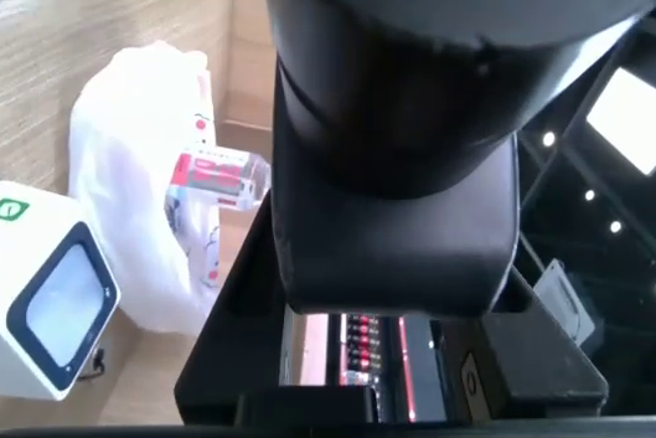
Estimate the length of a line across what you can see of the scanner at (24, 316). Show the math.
Actual size ≈ 13.5 cm
Endpoints: (24, 185), (24, 397)
Apparent size = 397 - 185 = 212 px
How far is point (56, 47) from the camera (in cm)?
30.0
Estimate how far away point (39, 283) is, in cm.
23.3
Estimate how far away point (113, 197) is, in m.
0.335
